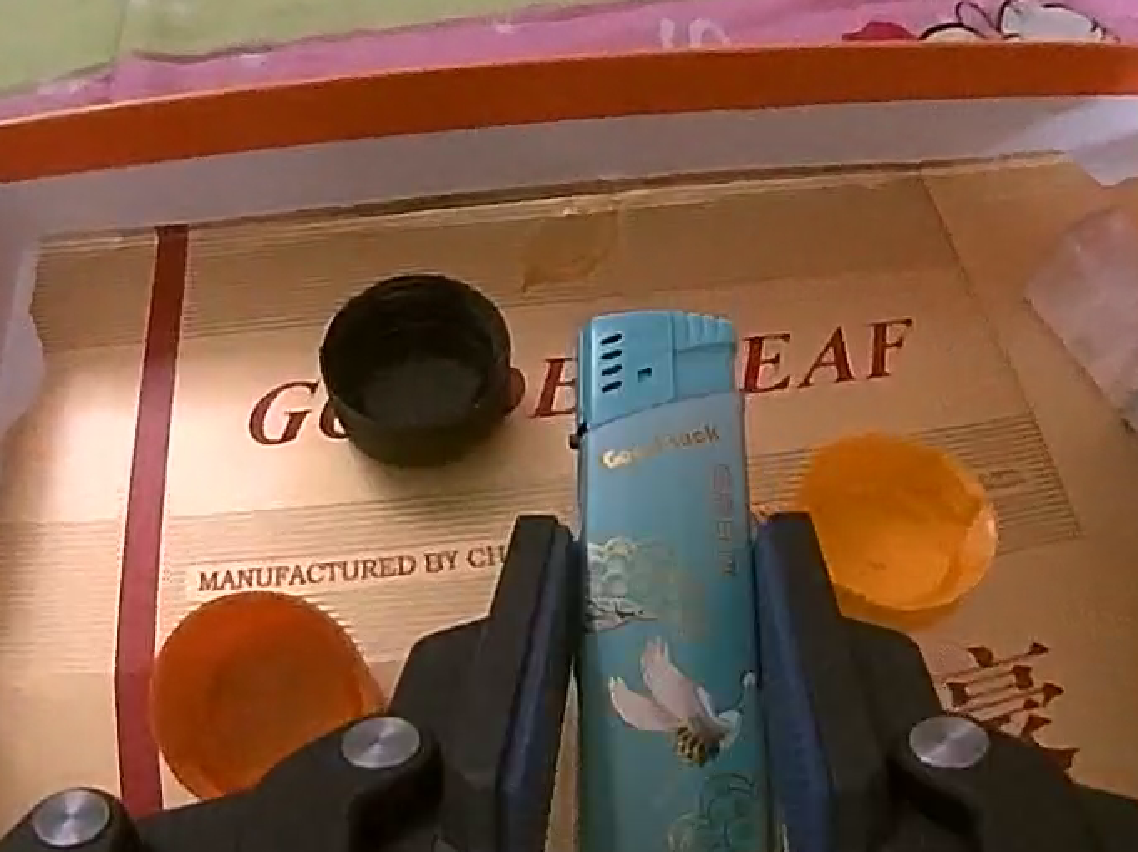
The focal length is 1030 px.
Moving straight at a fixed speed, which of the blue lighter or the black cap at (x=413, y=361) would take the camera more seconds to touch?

the black cap

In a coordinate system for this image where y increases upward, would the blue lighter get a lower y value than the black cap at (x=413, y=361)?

yes

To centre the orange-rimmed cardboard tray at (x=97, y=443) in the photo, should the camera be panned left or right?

left

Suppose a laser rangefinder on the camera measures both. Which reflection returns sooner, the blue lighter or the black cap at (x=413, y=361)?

the blue lighter

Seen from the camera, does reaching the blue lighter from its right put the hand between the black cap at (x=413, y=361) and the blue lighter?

no

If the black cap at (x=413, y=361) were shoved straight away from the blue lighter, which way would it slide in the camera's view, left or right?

left

